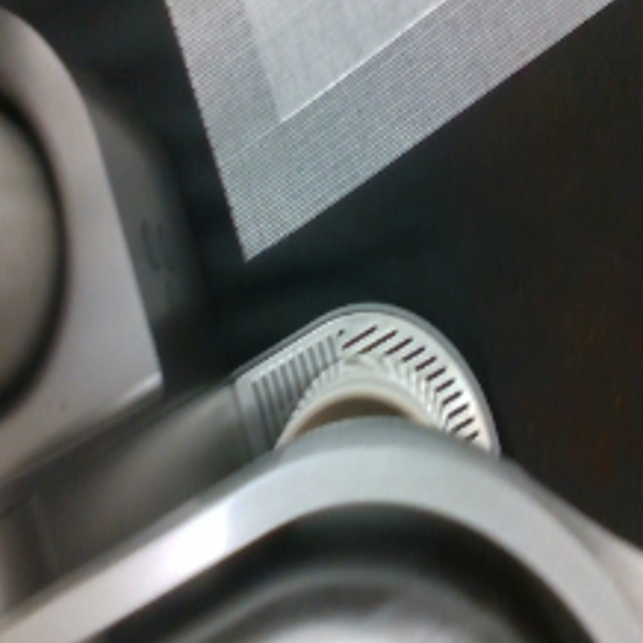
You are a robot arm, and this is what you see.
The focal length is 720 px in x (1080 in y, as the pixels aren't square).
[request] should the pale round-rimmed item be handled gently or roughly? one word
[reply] Gently
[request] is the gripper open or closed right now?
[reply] Can't tell from this view
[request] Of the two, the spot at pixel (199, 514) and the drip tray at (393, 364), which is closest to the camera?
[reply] spot at pixel (199, 514)
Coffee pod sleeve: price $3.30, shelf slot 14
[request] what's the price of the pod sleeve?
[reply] The pod sleeve costs $3.30.
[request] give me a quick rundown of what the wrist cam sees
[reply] Shiny silver-grey hardware fills the left and bottom of the view, with a rounded, slotted grey piece sticking out and a pale round rim partly hidden above it. A light woven sheet with a pointed corner lies at the top on a very dark surface.
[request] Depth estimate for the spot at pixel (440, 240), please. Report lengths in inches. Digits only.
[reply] 16.5
